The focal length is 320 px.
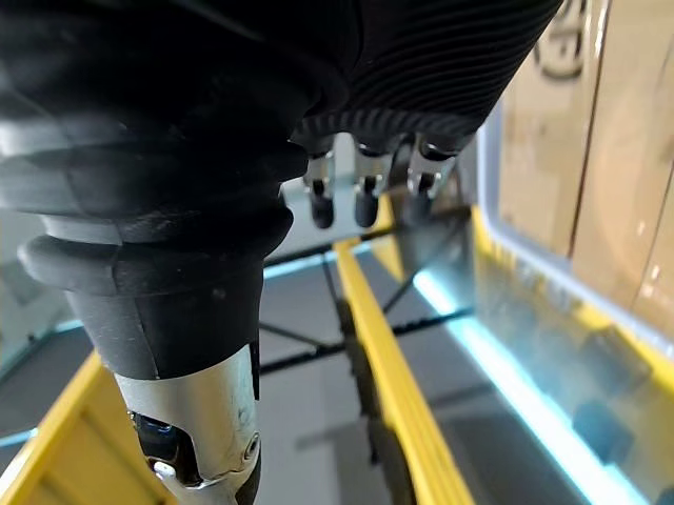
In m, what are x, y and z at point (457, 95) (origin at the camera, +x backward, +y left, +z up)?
(-0.088, -0.034, 0.047)

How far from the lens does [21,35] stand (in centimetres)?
3.9

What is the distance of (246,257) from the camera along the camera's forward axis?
0.199 feet

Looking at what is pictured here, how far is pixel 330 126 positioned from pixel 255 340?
0.217ft

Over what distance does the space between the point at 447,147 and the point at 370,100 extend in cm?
6.5

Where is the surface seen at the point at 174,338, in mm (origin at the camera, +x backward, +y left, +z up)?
(-63, 31, -14)

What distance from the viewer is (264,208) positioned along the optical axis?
63mm

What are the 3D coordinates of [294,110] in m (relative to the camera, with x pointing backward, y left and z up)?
(-0.061, 0.007, 0.030)

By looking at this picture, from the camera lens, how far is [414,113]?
9.4cm

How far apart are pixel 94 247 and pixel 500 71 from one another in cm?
10.0

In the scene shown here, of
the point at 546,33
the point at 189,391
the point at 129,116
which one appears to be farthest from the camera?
the point at 546,33

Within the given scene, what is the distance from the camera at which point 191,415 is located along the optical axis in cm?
6.9

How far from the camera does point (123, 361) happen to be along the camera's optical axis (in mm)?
65

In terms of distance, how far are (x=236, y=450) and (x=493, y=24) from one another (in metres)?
0.113

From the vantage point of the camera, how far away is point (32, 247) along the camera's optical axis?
0.184 ft

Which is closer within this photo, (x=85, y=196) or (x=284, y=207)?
(x=85, y=196)

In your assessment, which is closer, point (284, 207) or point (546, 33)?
point (284, 207)

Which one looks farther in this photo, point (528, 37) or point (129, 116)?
point (528, 37)

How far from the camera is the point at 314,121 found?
0.311 ft

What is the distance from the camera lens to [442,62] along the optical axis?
0.252ft

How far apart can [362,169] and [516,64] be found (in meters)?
0.100

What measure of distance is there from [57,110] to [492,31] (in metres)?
0.083

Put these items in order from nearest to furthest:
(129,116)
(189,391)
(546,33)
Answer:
(129,116) → (189,391) → (546,33)
